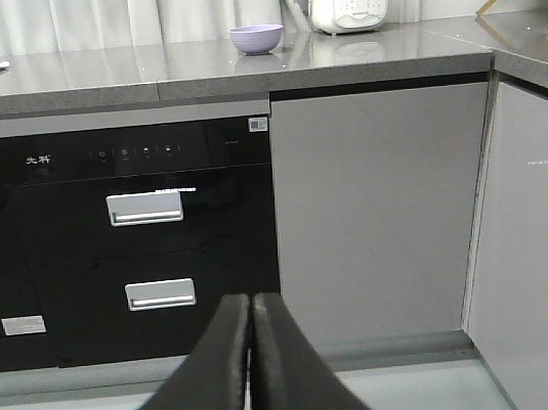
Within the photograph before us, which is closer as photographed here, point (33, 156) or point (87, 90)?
point (87, 90)

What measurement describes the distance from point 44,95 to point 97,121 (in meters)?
0.111

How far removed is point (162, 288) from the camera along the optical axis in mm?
1260

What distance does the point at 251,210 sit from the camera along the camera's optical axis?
1.186 m

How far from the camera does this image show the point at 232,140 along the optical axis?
1.111m

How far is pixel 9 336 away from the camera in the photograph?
4.197ft

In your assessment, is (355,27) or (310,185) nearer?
(310,185)

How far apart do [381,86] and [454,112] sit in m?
0.172

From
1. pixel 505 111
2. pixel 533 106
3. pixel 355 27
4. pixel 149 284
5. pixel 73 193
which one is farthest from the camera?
pixel 355 27

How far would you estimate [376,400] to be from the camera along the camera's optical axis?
132.0 cm

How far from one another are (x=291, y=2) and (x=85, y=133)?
837 millimetres

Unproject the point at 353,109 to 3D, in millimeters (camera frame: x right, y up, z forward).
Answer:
(168, 201, 1098)

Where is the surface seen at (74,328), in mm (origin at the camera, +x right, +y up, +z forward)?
(-504, -314, 1287)

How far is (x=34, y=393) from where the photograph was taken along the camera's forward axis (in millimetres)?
1375

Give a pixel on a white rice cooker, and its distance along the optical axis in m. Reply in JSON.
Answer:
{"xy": [347, 0], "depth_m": 1.403}

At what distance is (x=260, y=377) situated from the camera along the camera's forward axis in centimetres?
9.4

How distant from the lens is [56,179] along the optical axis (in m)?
1.113

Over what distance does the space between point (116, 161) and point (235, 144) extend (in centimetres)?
26.0
